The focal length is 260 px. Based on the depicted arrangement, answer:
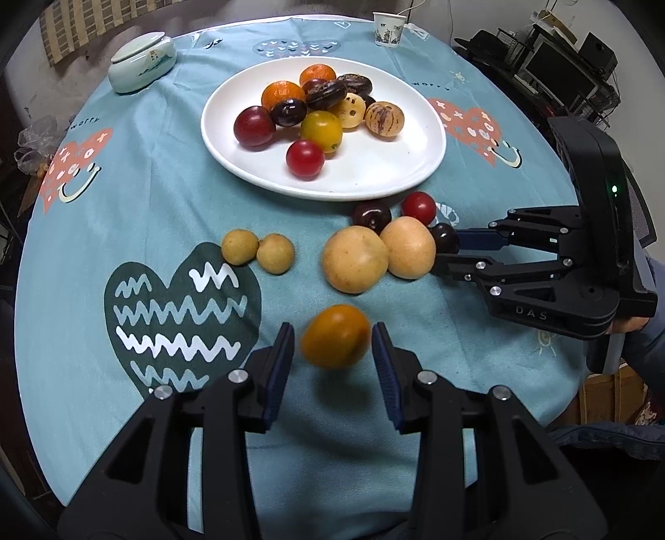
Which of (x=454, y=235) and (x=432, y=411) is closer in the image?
(x=432, y=411)

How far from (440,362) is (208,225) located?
21.0 centimetres

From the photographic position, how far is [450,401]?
63 millimetres

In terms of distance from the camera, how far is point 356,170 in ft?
0.73

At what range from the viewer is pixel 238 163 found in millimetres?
200

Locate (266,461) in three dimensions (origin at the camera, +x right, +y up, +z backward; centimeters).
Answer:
(-4.4, -13.2, -12.8)

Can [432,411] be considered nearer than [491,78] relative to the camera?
Yes

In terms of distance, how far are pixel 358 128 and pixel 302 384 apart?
0.25 metres

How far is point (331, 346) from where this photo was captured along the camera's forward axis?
136 mm

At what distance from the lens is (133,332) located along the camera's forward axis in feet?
0.48

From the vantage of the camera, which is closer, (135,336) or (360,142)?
(135,336)

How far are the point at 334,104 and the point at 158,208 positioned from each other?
182mm

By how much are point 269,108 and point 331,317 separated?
0.20 meters

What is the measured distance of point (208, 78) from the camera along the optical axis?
10.76 inches

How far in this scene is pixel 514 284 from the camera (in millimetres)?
120

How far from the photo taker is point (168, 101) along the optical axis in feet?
0.80

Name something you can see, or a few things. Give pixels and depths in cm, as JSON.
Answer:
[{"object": "orange fruit", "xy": [335, 337], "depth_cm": 13.5}]

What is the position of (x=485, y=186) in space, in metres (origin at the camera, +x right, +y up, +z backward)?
(0.180, 0.091, -0.253)
